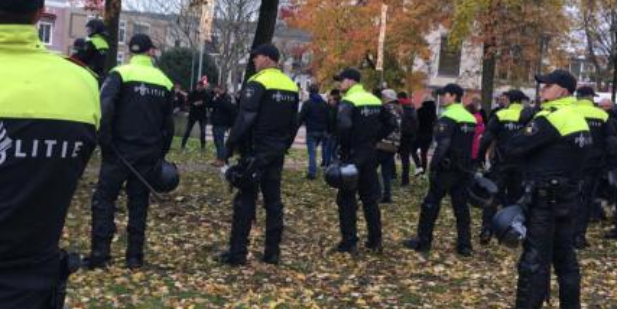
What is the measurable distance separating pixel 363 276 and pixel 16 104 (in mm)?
6795

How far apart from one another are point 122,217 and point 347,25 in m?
23.6

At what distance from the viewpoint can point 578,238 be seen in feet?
38.2

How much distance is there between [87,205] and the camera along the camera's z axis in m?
11.8

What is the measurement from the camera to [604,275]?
10006 millimetres

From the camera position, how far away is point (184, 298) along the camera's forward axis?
7.62 m

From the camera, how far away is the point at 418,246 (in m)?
10.8

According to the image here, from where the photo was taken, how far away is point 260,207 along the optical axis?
536 inches

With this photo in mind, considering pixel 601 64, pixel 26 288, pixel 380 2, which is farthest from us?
pixel 601 64

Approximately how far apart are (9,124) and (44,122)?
0.40 ft

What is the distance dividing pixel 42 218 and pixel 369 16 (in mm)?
31436

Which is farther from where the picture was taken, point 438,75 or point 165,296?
point 438,75

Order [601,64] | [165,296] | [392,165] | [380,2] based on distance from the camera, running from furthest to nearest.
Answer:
[601,64] > [380,2] > [392,165] > [165,296]

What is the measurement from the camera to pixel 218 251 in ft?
31.7

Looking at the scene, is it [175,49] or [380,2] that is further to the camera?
[175,49]

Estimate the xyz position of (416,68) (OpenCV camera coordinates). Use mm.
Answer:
(5821, -4618, 46183)

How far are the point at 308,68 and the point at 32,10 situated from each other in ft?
140

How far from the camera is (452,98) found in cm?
1110

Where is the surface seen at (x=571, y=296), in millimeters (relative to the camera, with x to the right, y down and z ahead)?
(2154, 1163, 7081)

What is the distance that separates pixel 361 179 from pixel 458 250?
1677mm

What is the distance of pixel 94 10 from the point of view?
809 inches

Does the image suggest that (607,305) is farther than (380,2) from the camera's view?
No

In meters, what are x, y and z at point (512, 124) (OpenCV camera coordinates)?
(2.86, -0.42, 12.06)
